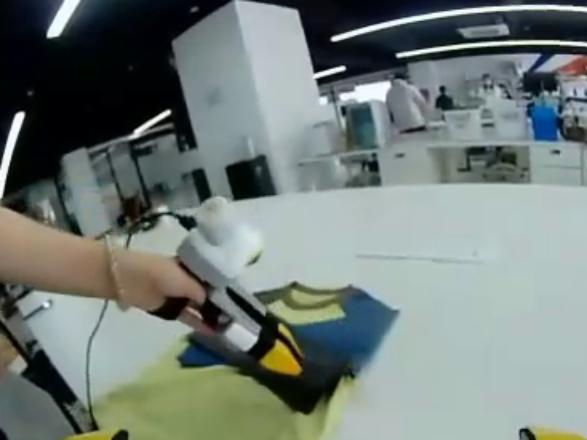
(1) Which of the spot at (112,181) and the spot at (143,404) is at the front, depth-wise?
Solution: spot at (143,404)
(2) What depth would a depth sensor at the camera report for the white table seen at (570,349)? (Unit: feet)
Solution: 0.9
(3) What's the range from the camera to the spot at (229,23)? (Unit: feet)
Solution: 9.6
